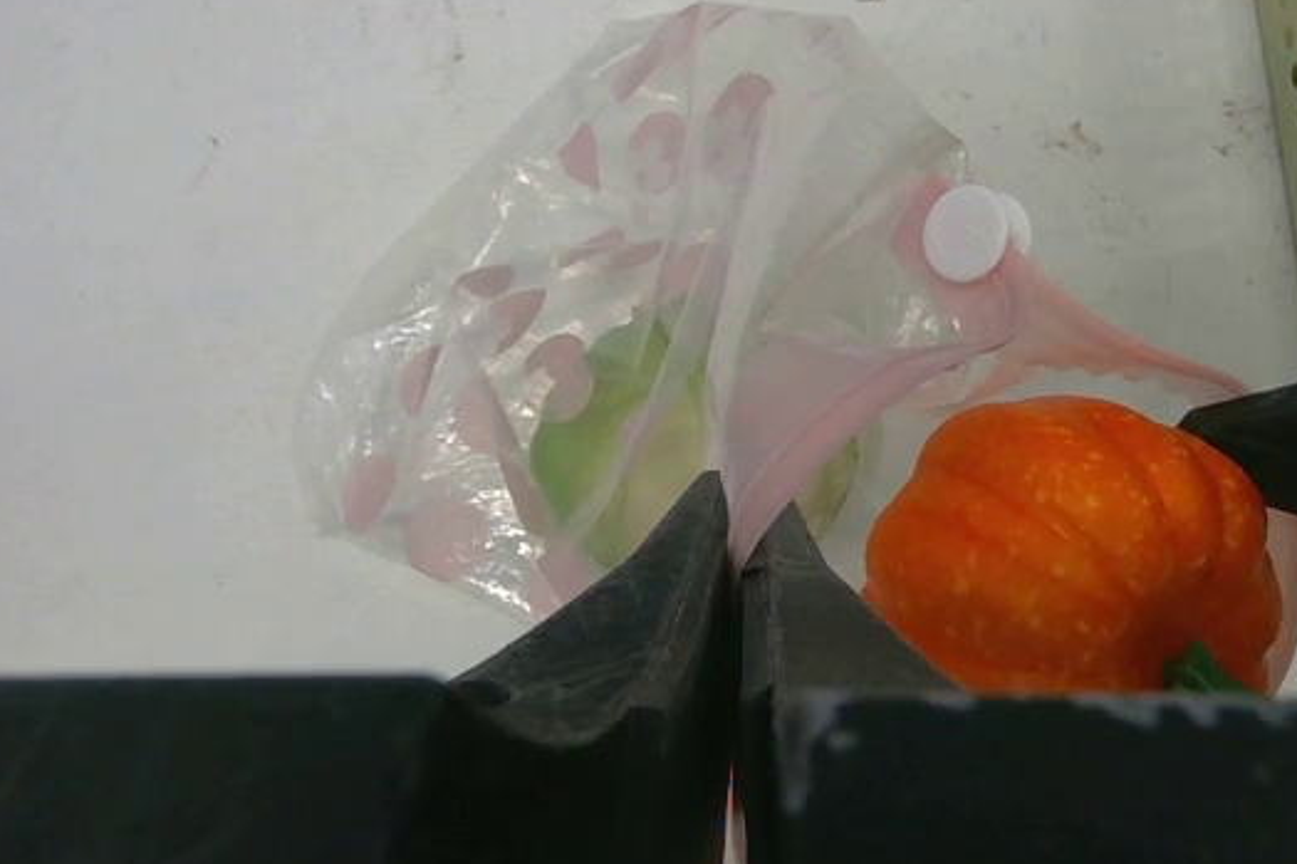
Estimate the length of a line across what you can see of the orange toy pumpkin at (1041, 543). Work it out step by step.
Real size ≈ 6.7 cm
Edge pixels: (870, 542), (1263, 545)
Apparent size = √((1263 − 870)² + (545 − 542)²) = 393 px
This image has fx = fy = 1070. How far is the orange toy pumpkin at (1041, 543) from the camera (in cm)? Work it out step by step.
Distance from the camera = focal length × real size ÷ apparent size = 1070 × 6.7 ÷ 393 = 18.2 cm
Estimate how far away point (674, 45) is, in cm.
40.5
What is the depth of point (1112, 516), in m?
0.171
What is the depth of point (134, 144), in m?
0.400
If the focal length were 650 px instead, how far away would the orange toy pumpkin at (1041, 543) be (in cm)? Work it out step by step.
Distance from the camera = focal length × real size ÷ apparent size = 650 × 6.7 ÷ 393 = 11.1 cm
